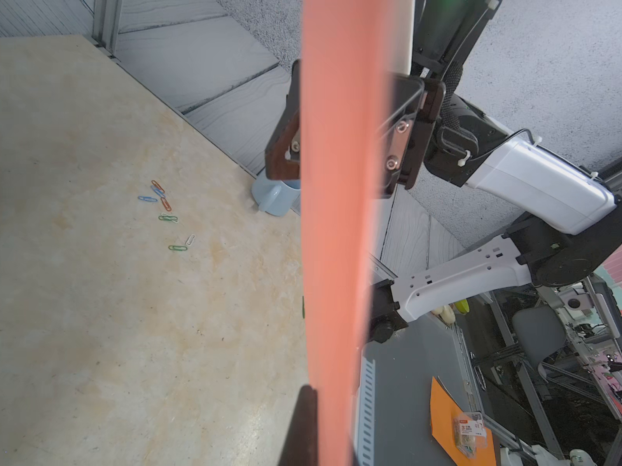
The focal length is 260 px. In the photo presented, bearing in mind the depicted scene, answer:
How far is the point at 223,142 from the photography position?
2.253 feet

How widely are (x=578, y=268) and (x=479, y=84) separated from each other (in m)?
0.388

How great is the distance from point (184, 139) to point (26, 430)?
0.497m

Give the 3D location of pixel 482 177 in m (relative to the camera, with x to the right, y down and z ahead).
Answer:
(0.181, -0.054, 0.281)

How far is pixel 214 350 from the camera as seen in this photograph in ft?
1.198

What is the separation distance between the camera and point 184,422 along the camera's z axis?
0.973 feet

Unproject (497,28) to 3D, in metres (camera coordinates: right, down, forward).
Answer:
(0.341, -0.350, 0.501)

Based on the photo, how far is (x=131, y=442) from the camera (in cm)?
26.0

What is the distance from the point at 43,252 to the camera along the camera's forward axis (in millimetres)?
305

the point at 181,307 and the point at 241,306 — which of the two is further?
the point at 241,306

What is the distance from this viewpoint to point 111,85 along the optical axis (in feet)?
1.723

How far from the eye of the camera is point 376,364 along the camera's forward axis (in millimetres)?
565

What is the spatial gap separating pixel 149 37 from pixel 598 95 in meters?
0.933

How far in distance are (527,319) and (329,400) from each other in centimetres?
203.4

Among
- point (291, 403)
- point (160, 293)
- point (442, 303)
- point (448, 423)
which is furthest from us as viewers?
point (448, 423)

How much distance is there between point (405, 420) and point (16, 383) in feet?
1.971

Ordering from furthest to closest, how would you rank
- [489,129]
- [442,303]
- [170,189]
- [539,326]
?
[539,326]
[170,189]
[442,303]
[489,129]

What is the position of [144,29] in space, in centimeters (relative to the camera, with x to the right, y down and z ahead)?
(-37.1, -42.1, 59.9)

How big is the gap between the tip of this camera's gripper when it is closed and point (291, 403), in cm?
36.0

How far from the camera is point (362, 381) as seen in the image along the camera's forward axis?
1.683ft

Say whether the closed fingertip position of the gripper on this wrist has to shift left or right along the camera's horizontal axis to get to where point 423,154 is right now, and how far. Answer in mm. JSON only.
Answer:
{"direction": "right", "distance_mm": 76}

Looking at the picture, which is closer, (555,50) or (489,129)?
(489,129)

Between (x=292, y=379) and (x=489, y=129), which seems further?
(x=292, y=379)

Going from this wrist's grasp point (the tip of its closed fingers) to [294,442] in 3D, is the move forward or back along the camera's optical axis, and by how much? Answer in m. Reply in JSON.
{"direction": "back", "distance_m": 0.028}

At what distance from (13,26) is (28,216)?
366 mm

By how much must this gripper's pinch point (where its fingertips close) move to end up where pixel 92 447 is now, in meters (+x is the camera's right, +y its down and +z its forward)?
(-0.213, 0.140, 0.148)

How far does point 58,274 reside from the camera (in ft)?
0.990
